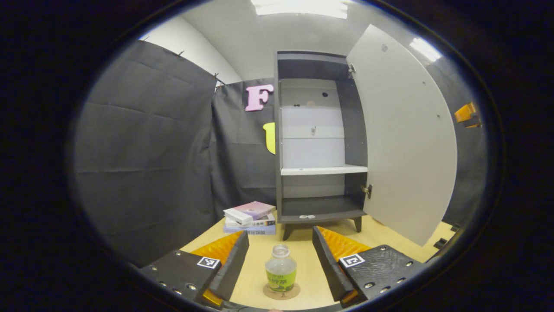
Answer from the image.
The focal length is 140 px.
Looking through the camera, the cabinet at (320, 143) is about 0.732 m away.
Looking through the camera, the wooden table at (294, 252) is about 0.404 m away.
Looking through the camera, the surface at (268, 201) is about 1.029 m away.
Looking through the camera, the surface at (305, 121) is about 0.740 m away.
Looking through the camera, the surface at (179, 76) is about 0.729 m away.
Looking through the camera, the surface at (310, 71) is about 0.634 m away.
